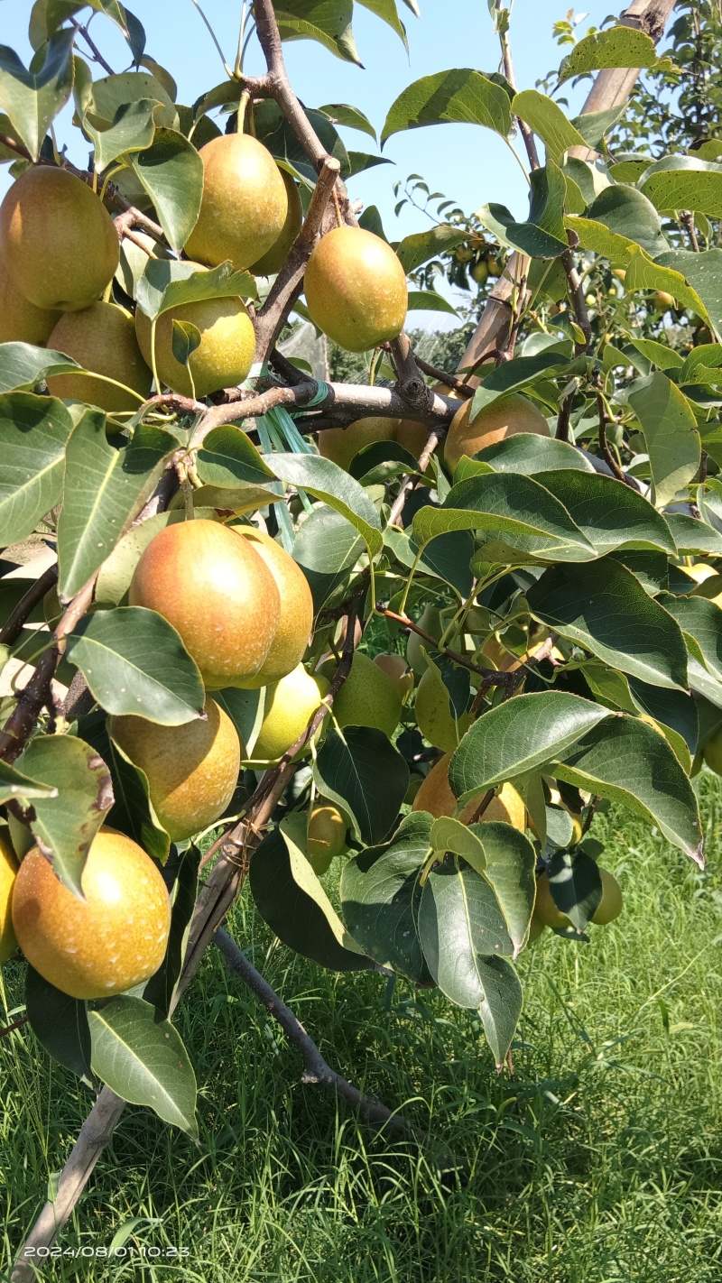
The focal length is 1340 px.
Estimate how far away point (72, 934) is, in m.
0.566
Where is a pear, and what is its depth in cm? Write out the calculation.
Pixel: (210, 596)
Edge pixels: (166, 526), (258, 669)
Span in the image = √((258 - 166)² + (669 - 526)²) = 170 px
Actual span ≈ 7.5 cm
Depth = focal length × actual span / span in the image = 1340 × 7.5 / 170 = 59.1 cm
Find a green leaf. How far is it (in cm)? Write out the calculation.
Pixel: (469, 949)
Edge pixels: (441, 865), (503, 1063)
Span in the image = √((503 - 441)² + (1063 - 865)²) = 207 px
Actual span ≈ 10.1 cm
Depth = focal length × actual span / span in the image = 1340 × 10.1 / 207 = 65.4 cm
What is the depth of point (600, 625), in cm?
72.1
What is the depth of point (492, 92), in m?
0.822
